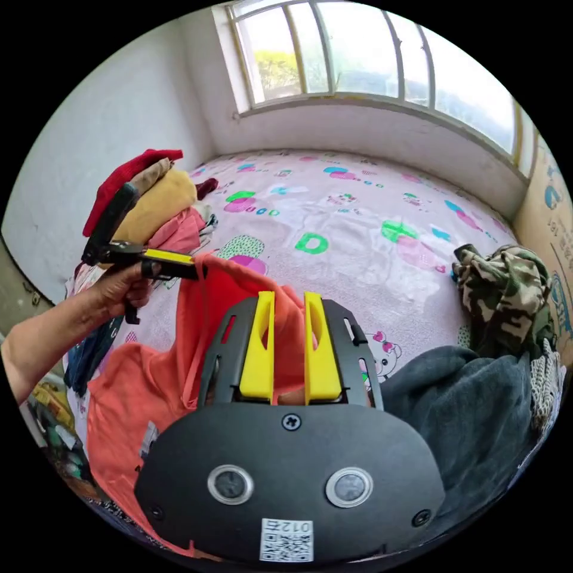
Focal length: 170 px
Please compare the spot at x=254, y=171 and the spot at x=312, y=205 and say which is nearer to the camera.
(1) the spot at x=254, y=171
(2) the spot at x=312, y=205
(2) the spot at x=312, y=205
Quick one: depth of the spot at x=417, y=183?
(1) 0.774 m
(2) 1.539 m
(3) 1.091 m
(1) 0.774 m
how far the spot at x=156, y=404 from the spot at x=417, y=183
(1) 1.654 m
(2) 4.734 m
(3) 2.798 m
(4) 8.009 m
(1) 1.654 m
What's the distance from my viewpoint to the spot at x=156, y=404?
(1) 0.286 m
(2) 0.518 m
(1) 0.286 m
